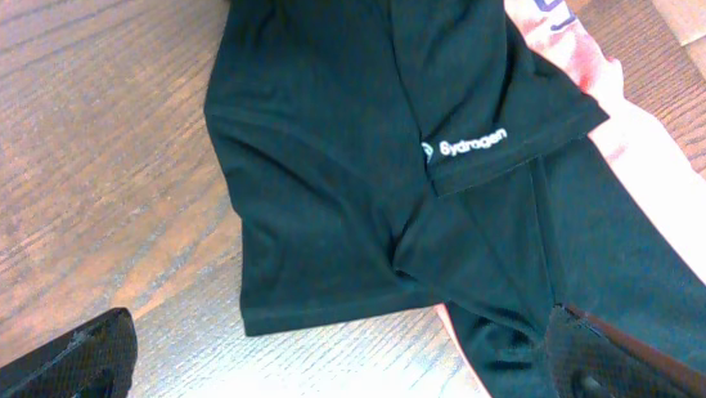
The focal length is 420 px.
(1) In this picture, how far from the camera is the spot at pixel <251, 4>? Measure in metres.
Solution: 0.305
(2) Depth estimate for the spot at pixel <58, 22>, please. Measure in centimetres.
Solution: 29.4
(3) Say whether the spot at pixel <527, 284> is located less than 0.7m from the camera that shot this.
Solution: Yes.
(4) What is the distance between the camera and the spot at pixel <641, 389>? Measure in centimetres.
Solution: 6.5
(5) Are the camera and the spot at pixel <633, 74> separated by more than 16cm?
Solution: Yes.
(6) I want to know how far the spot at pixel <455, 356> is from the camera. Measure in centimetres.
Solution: 31.8
